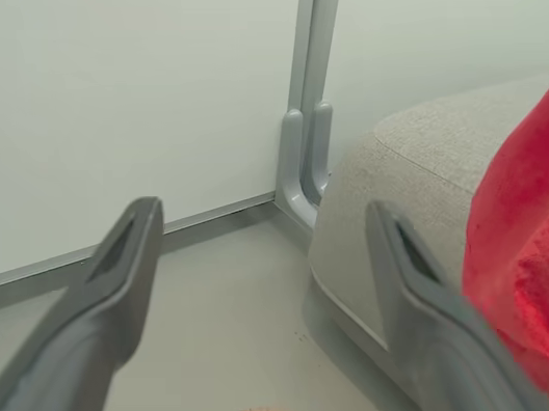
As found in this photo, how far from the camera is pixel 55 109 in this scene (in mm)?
659

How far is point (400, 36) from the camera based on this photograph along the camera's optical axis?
37.76 inches

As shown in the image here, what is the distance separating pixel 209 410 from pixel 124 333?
2.030 ft

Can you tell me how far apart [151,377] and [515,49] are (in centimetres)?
106.0

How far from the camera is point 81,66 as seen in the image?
653mm

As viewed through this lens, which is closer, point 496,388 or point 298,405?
point 496,388

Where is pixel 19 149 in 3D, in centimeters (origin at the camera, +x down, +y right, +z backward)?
(-7.5, -33.9, -65.6)

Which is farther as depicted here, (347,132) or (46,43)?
(347,132)

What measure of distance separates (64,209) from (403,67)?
2.245 feet

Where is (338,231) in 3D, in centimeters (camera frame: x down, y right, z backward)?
(3.4, 8.2, -64.9)

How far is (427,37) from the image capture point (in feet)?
3.29

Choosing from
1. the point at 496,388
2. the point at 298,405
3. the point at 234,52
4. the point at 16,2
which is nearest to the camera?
the point at 496,388

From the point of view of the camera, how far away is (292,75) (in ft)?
2.83

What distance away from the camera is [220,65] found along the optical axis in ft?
2.54

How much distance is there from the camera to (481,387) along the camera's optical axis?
2.99 inches

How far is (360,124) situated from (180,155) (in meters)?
0.39

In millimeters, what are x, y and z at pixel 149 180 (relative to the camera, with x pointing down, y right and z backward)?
(-41, -198, -796)

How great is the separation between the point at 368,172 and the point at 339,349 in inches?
11.82

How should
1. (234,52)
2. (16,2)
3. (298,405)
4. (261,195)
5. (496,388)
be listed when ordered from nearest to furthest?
(496,388), (16,2), (298,405), (234,52), (261,195)

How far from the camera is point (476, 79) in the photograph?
3.791 feet

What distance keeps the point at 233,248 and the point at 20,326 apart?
1.281ft

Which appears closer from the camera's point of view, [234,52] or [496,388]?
[496,388]

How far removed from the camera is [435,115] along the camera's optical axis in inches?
25.10
